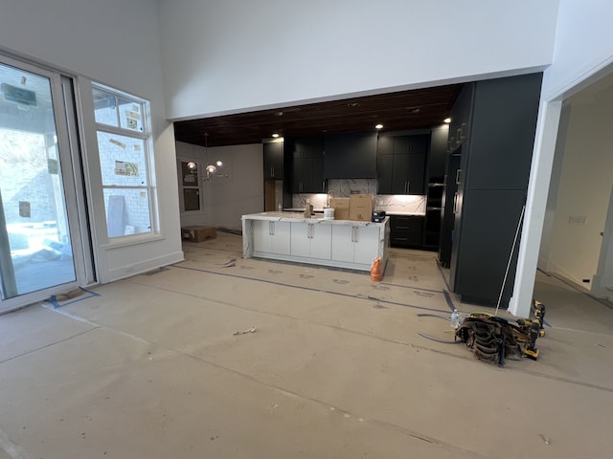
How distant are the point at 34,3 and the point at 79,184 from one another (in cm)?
198

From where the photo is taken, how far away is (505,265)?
282cm

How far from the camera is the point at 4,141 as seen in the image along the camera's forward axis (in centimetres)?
278

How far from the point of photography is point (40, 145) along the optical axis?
3047 millimetres

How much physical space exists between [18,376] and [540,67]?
16.9ft

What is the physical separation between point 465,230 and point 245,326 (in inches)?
106

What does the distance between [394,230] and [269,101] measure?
411 centimetres

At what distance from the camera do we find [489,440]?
135cm

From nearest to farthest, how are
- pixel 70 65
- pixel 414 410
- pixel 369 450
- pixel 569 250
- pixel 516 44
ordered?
1. pixel 369 450
2. pixel 414 410
3. pixel 516 44
4. pixel 70 65
5. pixel 569 250

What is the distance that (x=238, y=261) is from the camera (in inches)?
189

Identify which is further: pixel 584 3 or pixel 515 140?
pixel 515 140

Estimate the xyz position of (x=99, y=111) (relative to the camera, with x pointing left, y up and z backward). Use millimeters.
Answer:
(2923, 1667, -3518)

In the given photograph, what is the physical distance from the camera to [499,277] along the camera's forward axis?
113 inches

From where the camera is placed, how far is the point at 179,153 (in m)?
7.53

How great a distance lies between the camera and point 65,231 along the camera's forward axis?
3297 millimetres

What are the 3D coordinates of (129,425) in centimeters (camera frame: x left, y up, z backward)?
(102, -113, -143)

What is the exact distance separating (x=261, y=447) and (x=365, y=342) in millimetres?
1201

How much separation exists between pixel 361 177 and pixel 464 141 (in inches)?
130

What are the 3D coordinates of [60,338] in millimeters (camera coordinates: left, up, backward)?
(2263, -1001, -2299)

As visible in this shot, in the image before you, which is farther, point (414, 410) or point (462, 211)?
point (462, 211)

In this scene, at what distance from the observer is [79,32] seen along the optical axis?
3.16 meters

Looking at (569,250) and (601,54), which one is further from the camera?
(569,250)

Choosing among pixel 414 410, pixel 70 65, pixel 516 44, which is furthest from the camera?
pixel 70 65
